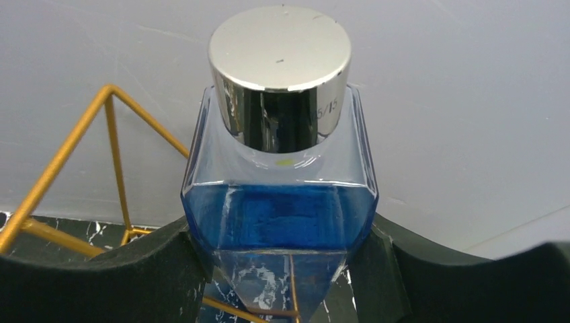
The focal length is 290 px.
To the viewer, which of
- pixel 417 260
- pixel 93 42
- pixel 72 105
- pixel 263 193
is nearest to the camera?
pixel 417 260

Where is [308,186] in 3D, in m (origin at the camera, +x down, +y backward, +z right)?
(0.006, -0.084, 0.007)

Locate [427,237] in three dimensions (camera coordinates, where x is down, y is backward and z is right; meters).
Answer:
(0.101, -0.400, 0.197)

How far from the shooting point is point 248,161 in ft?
0.28

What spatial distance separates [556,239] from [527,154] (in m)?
0.14

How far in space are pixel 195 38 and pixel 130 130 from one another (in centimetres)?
10.0

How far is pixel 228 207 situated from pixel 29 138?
0.748ft

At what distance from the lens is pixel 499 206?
32.4cm

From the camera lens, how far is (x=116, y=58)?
0.18 metres

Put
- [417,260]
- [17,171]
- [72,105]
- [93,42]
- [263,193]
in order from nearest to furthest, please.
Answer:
1. [417,260]
2. [263,193]
3. [93,42]
4. [72,105]
5. [17,171]

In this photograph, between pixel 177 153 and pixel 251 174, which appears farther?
pixel 177 153

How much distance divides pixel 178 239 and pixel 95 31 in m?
0.14

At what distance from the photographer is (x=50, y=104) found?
0.20 metres

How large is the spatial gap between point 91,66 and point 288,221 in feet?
0.57

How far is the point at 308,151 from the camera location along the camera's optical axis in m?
0.08

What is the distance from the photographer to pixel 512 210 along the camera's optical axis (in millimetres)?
328

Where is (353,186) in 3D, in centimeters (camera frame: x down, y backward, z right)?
(0.6, -8.5, 2.0)

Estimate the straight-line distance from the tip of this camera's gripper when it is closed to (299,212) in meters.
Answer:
0.06

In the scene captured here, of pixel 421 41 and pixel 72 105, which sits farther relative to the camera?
pixel 72 105

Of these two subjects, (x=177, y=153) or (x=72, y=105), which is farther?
(x=177, y=153)

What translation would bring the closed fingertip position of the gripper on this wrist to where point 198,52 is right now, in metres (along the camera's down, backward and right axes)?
(-0.088, -0.031, -0.052)

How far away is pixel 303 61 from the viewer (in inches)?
2.66

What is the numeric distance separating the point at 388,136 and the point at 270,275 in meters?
0.18

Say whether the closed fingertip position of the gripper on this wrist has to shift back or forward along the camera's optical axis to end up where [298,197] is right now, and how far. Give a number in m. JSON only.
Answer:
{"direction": "back", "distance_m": 0.064}

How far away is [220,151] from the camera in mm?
89

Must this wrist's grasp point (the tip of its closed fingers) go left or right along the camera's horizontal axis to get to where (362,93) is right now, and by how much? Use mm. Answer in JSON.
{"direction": "right", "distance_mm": 58}

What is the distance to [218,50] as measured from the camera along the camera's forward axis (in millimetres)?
70
